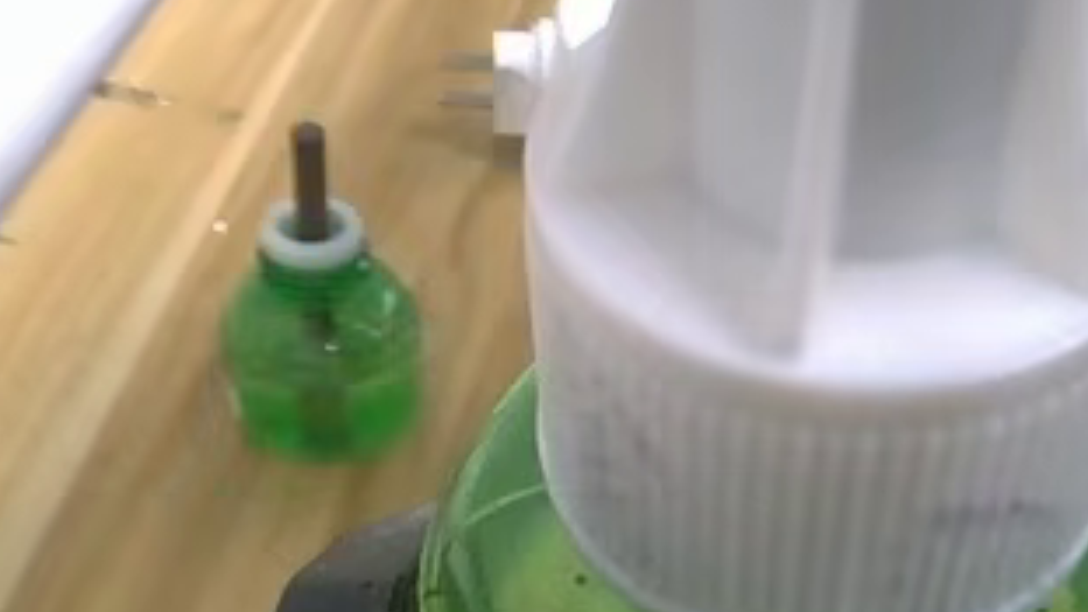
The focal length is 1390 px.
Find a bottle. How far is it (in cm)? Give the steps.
Location: (323, 326)
Edges: (239, 292), (407, 292)
Apparent size = 407 - 239 = 168 px
Real size ≈ 3.5 cm
Distance = focal length * real size / apparent size = 1390 * 3.5 / 168 = 29.0 cm
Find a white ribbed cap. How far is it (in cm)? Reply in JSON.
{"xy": [858, 257], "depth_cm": 5.6}
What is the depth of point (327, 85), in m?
0.416
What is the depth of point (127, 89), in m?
0.410
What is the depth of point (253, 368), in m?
0.297
